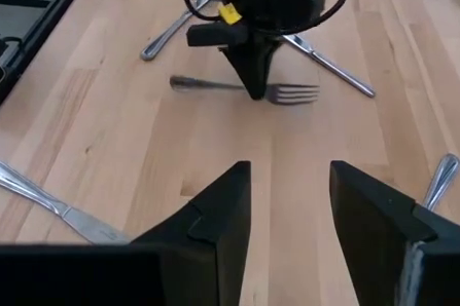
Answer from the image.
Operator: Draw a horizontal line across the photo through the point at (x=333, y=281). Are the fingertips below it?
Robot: Nope.
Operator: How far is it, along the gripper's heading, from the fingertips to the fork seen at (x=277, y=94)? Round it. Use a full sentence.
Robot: The axial distance from the jaws to the fork seen at (x=277, y=94) is 33cm.
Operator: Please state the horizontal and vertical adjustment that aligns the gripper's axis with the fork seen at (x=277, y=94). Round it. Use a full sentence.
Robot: The alignment correction needed for the fork seen at (x=277, y=94) in the gripper's own frame is 1cm right and 7cm down.
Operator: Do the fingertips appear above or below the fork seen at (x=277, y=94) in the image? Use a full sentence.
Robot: In the image, the fingertips are below the fork seen at (x=277, y=94).
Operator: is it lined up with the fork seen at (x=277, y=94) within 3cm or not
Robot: Nope.
